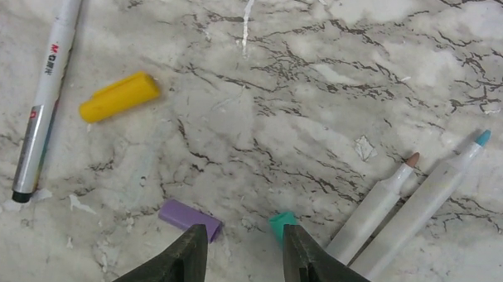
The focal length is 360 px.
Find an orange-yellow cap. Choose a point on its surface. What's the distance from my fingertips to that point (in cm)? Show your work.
Where the fingertips would meet: pixel (245, 232), depth ~ 14.9 cm
Orange-yellow cap: pixel (119, 97), depth ~ 17.5 cm
Ahead = object depth - fingertip depth = 17.5 - 14.9 = 2.6 cm
Right of the fingertips ~ -6.3 cm
Down from the fingertips ~ -6.3 cm
Straight-line distance = sqrt(ahead**2 + right**2 + down**2) = sqrt(2.6**2 + (-6.3)**2 + (-6.3)**2) = 9.3 cm
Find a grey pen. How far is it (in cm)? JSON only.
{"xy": [45, 95], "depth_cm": 18.1}
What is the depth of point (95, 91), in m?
0.18
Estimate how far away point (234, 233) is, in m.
0.19
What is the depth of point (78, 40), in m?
0.18
